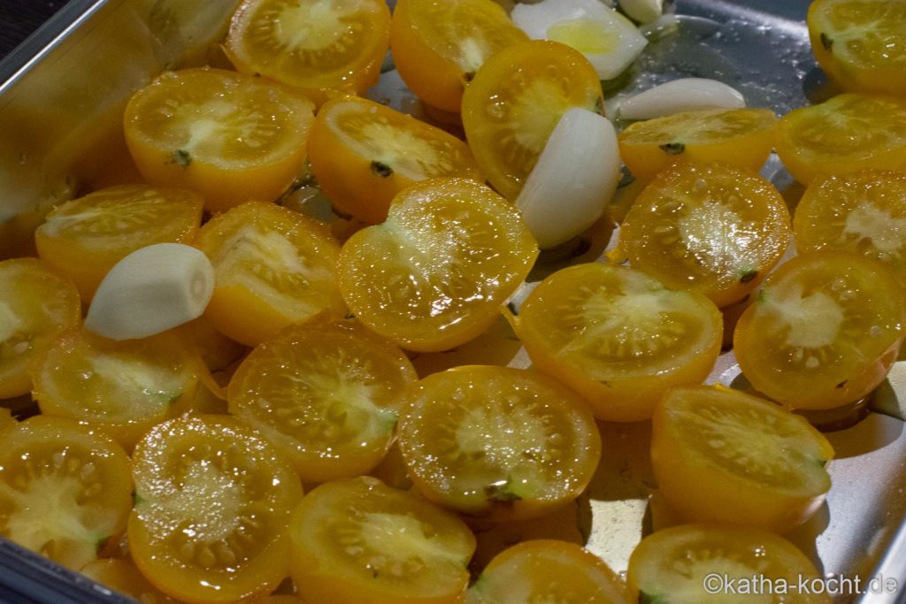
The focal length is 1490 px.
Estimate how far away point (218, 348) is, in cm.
27.7
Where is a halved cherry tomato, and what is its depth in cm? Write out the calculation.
Position in the image: (618, 337)
Edge pixels: (516, 317), (717, 355)
Apparent size = sqrt((717 - 516)^2 + (355 - 317)^2) = 205 px
Physical size: about 3.5 cm
Depth = focal length * physical size / apparent size = 1490 * 3.5 / 205 = 25.4 cm
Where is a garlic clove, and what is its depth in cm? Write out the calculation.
Position in the image: (572, 179)
Edge pixels: (541, 248), (599, 115)
Apparent size = sqrt((599 - 541)^2 + (248 - 115)^2) = 145 px
Physical size: about 2.7 cm
Depth = focal length * physical size / apparent size = 1490 * 2.7 / 145 = 27.7 cm
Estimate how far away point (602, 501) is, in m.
0.257
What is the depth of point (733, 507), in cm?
23.6
